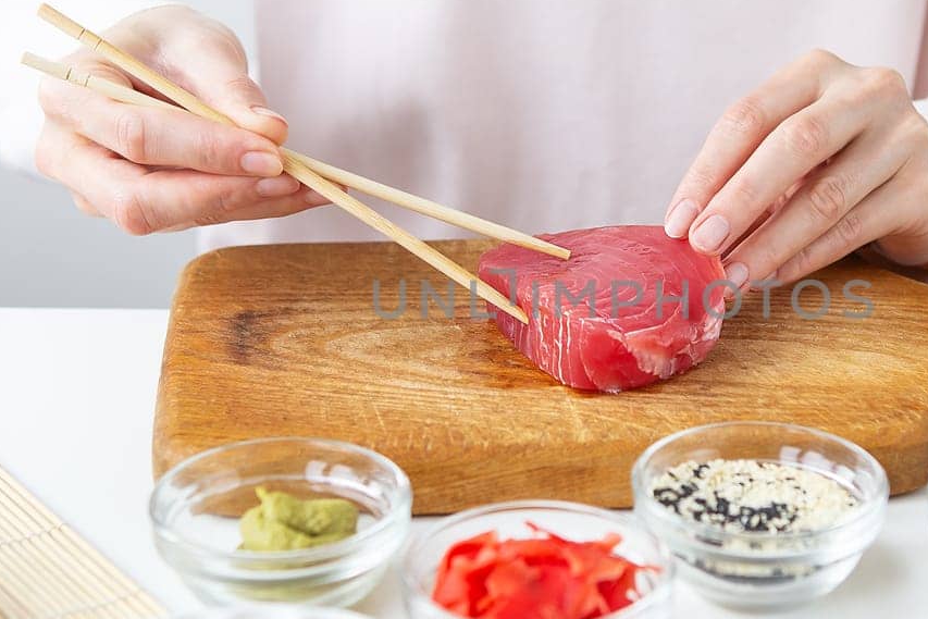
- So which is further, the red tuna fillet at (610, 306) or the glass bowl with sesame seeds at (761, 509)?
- Looks like the red tuna fillet.
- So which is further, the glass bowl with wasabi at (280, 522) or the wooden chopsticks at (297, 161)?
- Looks like the wooden chopsticks.
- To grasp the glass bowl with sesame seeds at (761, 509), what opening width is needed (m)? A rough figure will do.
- I'd say 0.08 meters.
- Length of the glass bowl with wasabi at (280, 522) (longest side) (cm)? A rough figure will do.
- 8 centimeters or so.
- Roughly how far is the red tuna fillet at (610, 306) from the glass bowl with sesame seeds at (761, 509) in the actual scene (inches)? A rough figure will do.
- Roughly 5 inches.
